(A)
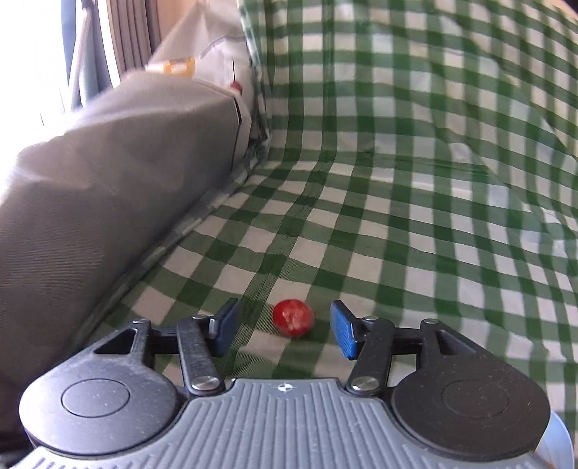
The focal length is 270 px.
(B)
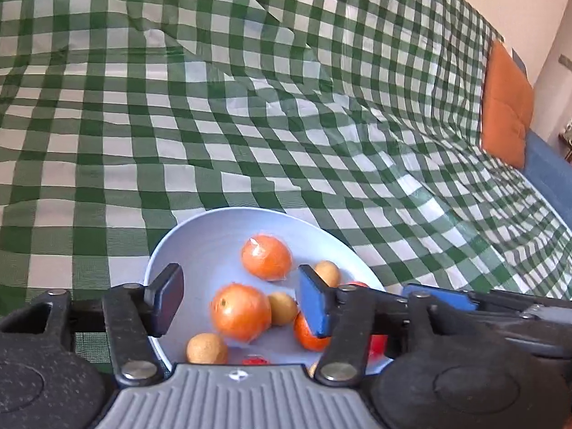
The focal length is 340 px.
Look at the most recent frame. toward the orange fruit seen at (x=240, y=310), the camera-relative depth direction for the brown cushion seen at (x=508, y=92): closer
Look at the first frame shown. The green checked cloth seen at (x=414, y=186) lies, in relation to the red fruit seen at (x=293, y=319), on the right side of it in the image.
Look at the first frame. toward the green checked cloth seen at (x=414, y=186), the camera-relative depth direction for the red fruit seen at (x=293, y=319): farther
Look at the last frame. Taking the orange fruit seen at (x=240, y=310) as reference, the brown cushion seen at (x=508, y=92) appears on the right side in the photo.
